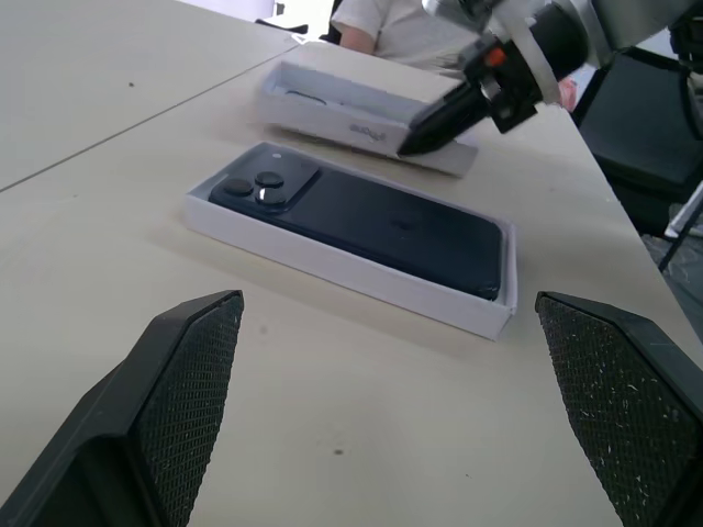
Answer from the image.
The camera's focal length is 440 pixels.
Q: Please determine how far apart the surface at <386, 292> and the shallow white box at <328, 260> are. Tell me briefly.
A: It comes to 0.031 metres.
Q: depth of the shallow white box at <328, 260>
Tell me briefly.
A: Approximately 0.208 metres.
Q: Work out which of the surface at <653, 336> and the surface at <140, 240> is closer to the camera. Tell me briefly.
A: Closer: the surface at <653, 336>
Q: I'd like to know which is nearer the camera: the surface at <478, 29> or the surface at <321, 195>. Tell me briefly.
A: the surface at <321, 195>
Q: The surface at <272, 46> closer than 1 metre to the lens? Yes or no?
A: Yes
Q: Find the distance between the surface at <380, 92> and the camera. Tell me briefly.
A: Its depth is about 0.394 metres.
